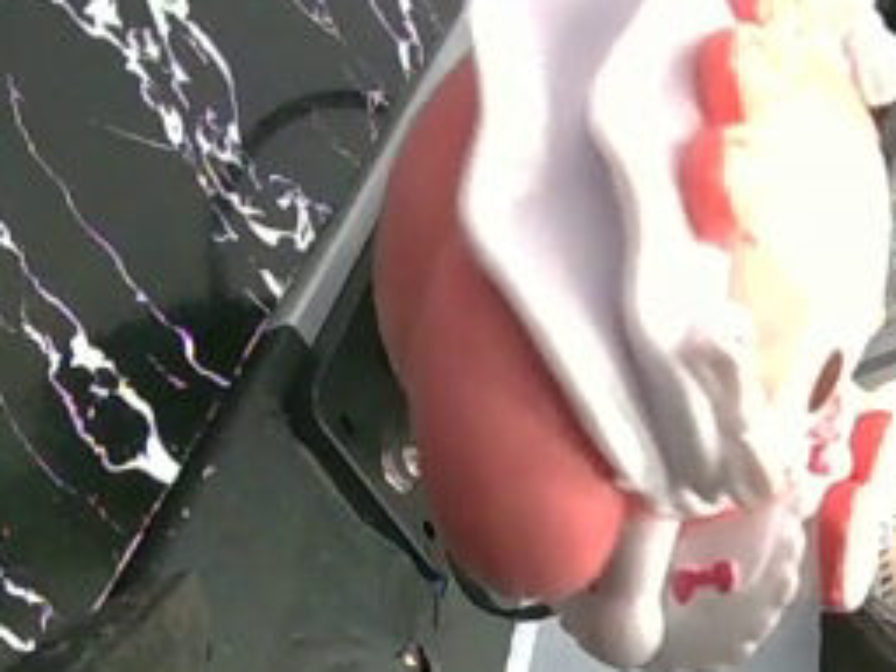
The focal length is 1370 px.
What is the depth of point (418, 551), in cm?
37.9
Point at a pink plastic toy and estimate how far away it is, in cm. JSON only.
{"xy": [635, 211], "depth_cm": 8.2}
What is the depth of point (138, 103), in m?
0.353
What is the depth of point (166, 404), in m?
0.321
